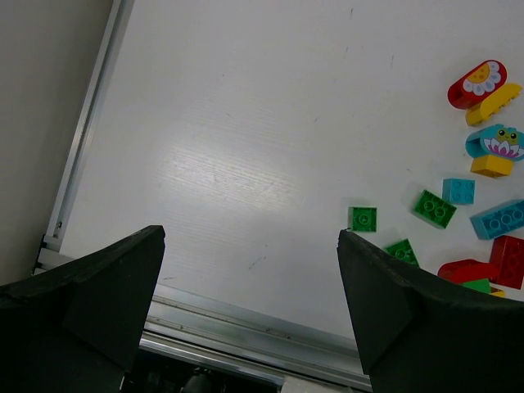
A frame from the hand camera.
Measured along the approach axis, the fingertips are short of the yellow block located at (490, 165) by 20.8 centimeters.
Distance from the claw tips to the green brick located at (431, 208) is estimated at 34.5 centimeters.
Relative to the end effector, the yellow block located at (490, 165) falls on the right.
